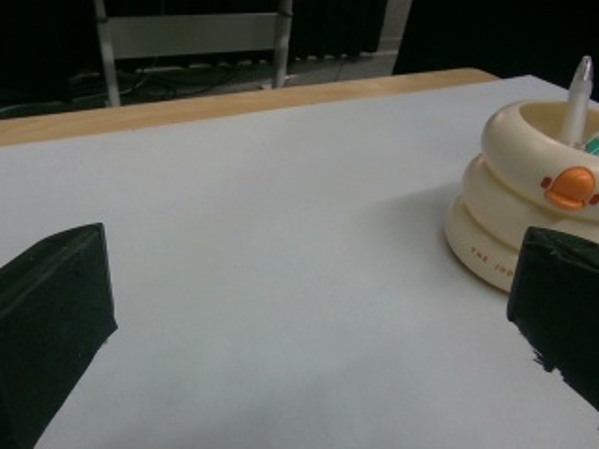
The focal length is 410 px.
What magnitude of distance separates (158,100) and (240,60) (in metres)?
0.596

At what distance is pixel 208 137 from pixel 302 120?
0.106 meters

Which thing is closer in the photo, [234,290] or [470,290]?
[234,290]

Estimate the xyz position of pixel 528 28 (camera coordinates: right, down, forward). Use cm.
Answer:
(57.9, -49.6, 106.5)

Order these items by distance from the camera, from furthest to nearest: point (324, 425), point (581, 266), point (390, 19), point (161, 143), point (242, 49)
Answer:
1. point (390, 19)
2. point (242, 49)
3. point (161, 143)
4. point (324, 425)
5. point (581, 266)

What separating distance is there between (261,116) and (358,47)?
2411 millimetres

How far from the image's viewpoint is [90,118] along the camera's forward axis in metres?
0.413

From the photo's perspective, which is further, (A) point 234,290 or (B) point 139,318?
(A) point 234,290

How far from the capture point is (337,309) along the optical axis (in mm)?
240

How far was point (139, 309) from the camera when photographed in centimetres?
21.9

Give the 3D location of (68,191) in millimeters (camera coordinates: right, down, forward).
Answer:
(-171, -24, 287)

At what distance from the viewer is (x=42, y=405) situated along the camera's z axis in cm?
6.0

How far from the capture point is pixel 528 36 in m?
1.069

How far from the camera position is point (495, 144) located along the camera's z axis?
0.241 meters

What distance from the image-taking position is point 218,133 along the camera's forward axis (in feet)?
1.257

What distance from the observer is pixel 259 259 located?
0.262 m

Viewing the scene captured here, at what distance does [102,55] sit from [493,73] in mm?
1325
